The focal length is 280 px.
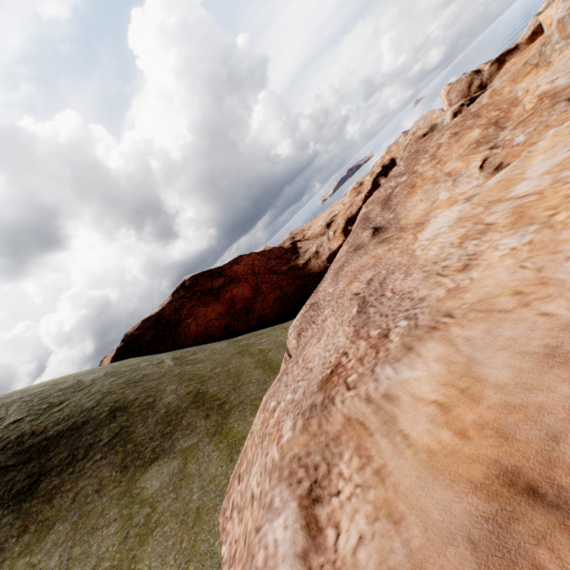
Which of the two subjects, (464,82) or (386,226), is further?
(464,82)

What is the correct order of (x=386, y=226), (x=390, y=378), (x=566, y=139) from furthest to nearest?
(x=386, y=226)
(x=566, y=139)
(x=390, y=378)

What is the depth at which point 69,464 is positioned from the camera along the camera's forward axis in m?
11.1

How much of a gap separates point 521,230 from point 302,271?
2414 cm

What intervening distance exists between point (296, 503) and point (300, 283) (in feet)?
80.9

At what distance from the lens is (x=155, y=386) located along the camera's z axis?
578 inches

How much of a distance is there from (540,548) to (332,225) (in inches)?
1580

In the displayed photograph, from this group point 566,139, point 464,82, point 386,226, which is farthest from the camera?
point 464,82

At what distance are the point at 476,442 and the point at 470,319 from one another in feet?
8.17

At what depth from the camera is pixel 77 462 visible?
11.1m

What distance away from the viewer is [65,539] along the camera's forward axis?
8.48m

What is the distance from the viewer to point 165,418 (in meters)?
12.1

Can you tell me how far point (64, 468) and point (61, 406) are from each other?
484cm

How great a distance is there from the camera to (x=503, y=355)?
4.45 meters

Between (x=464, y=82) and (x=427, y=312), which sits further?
(x=464, y=82)

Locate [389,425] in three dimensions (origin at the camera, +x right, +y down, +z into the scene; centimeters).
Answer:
(170, 228, 464)

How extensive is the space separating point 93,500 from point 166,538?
172 inches

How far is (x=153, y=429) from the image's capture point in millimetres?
11633

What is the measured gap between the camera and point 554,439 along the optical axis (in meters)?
3.27

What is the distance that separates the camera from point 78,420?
1309cm

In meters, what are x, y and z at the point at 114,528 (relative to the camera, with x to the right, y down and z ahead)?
(-4.88, 6.97, 8.16)

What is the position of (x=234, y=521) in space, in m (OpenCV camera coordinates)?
(-1.06, 5.00, 6.02)

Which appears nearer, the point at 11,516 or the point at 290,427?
the point at 290,427
